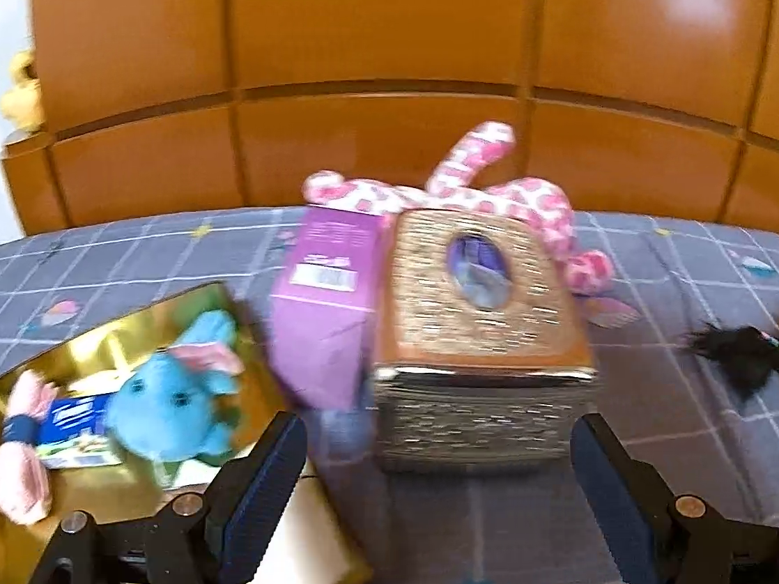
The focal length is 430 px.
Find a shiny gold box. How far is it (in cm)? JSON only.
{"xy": [489, 386], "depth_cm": 20.7}
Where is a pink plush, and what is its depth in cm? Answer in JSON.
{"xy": [539, 203], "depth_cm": 35.0}
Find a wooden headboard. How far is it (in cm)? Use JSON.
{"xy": [737, 24], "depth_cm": 42.5}
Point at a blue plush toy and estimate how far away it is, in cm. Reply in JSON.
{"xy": [164, 414], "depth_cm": 22.1}
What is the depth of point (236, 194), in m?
0.568
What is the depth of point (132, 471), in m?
0.232
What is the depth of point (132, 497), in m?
0.217
